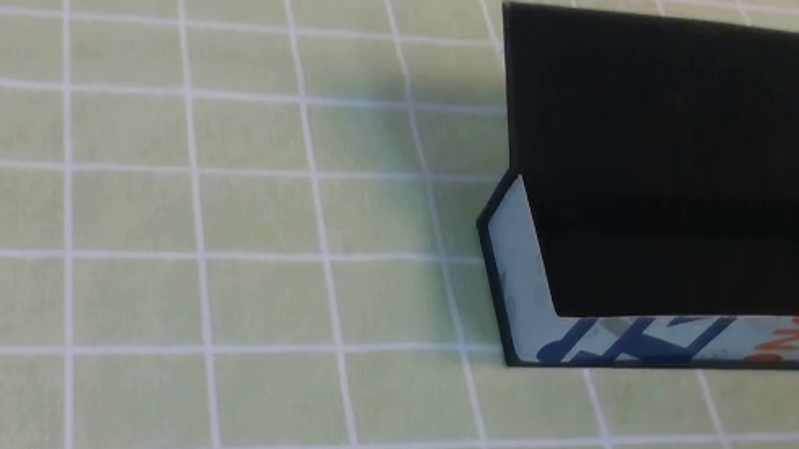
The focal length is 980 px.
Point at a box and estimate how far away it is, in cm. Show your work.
Position in the image: (650, 225)
Endpoints: (649, 364), (652, 16)
Span in pixels = √((652 − 649)² + (364 − 16)²) = 348 px
True span ≈ 13.5 cm
Distance = focal length × true span / span in pixels = 980 × 13.5 / 348 = 38.0 cm
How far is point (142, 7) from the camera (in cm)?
42.9
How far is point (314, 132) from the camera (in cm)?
41.1
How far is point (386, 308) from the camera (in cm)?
37.4
